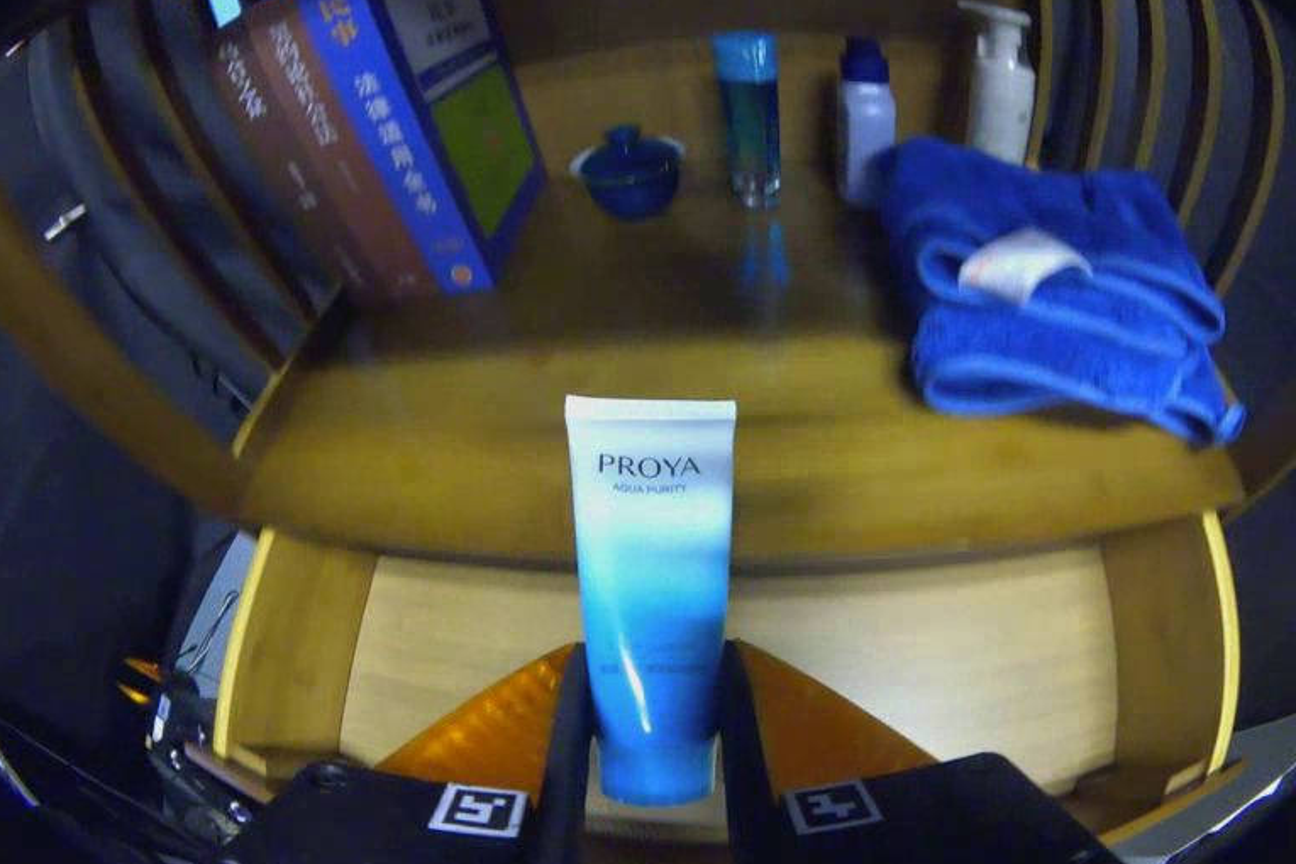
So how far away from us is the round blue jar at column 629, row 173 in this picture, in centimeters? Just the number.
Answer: 30.5
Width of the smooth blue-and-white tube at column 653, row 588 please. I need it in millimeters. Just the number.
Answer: 33
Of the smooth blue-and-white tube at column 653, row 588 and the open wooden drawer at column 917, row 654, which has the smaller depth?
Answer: smooth blue-and-white tube
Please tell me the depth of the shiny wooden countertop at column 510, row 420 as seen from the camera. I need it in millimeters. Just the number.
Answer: 259
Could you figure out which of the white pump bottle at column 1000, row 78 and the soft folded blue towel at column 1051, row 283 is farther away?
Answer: white pump bottle
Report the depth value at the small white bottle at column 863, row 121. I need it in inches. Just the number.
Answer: 10.6
